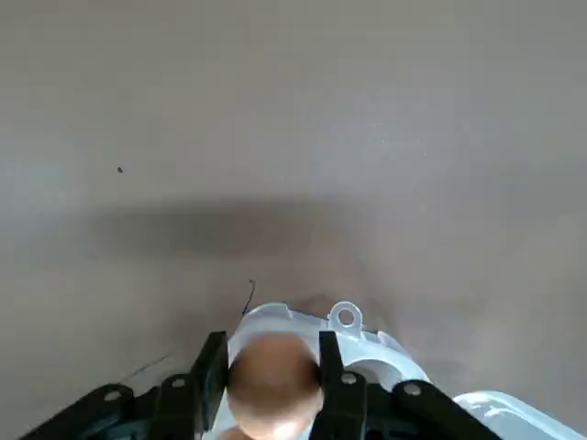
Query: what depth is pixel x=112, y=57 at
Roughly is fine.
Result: About 7 inches from the camera.
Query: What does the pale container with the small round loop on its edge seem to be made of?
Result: translucent white plastic
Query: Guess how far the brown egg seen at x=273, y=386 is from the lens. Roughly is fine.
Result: Looks like 5 inches.
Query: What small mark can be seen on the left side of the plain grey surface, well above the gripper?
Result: a small dark speck
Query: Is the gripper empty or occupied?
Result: occupied
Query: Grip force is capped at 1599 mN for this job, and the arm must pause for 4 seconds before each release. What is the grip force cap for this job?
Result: 1599 mN
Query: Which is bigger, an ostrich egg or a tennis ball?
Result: an ostrich egg
